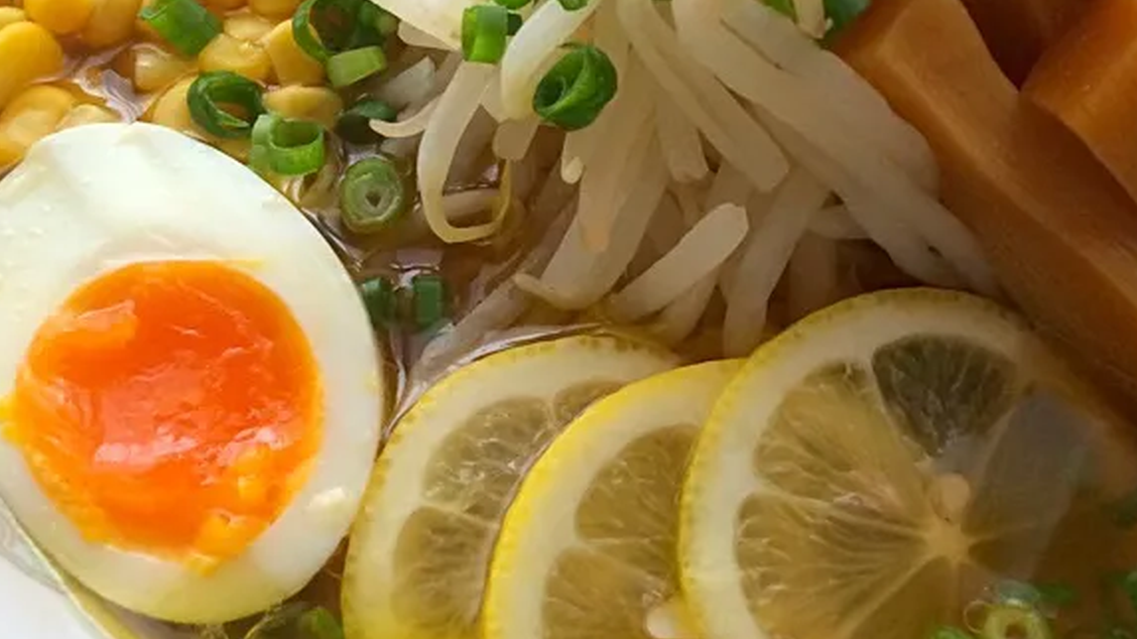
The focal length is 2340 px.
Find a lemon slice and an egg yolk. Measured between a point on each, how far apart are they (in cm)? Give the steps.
Lemon slice: pixel (901, 520), depth ≈ 25.3 cm
Egg yolk: pixel (167, 407), depth ≈ 25.8 cm
Gap in the image plane ≈ 8.1 cm
Depth gap = 25.8 - 25.3 = 0.5 cm
Total distance = √(gap in the image plane² + depth gap²) = √(8.1² + 0.5²) = 8.1 cm
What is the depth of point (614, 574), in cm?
24.8
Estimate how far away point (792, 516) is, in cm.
24.8
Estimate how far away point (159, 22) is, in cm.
29.0
